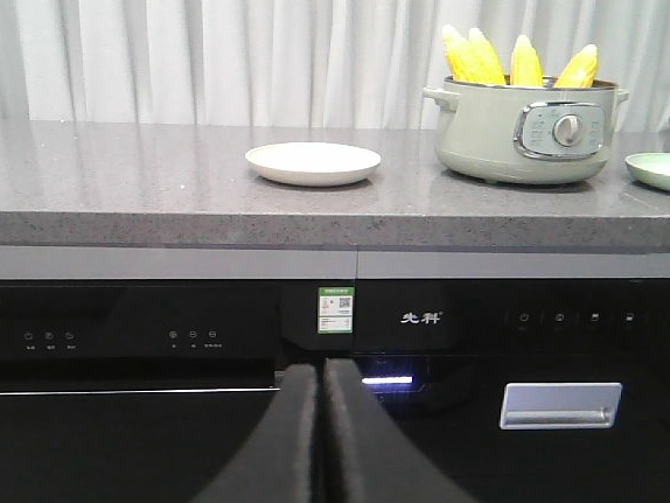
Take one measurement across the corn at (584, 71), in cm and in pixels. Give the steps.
True span ≈ 4.3 cm
Edge pixels: (569, 61), (593, 78)
Apparent span = √((593 - 569)² + (78 - 61)²) = 29 px
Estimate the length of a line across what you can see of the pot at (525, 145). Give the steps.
True span ≈ 12.3 cm
Edge pixels: (525, 86), (525, 182)
Apparent span = 182 - 86 = 96 px
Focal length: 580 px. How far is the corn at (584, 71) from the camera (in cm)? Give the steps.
Depth = focal length × true span / apparent span = 580 × 4.3 / 29 = 86.0 cm
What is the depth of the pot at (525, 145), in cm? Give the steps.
Depth = focal length × true span / apparent span = 580 × 12.3 / 96 = 74.3 cm
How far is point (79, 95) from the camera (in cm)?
123.7
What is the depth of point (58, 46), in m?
1.192
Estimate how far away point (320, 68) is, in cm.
124.3
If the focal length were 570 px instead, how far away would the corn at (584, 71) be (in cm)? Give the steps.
Depth = focal length × true span / apparent span = 570 × 4.3 / 29 = 84.5 cm
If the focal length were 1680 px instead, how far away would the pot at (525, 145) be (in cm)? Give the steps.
Depth = focal length × true span / apparent span = 1680 × 12.3 / 96 = 215.2 cm
